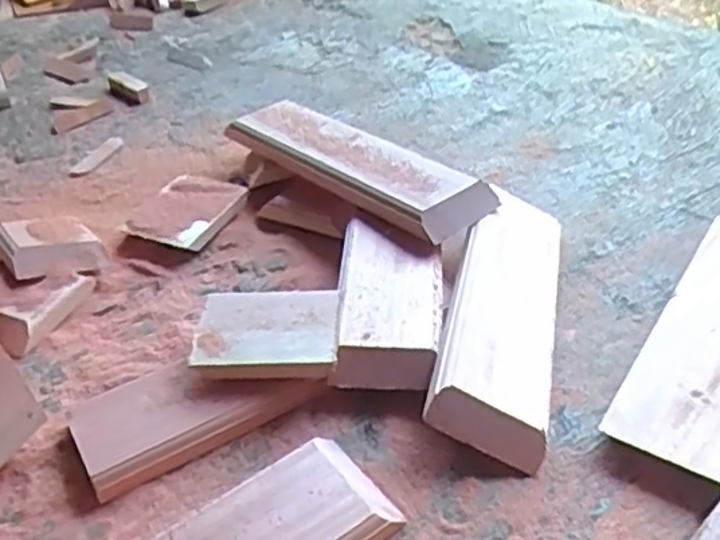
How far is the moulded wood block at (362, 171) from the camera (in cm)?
95.5
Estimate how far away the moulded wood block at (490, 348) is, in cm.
77.3
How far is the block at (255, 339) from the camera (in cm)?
75.4
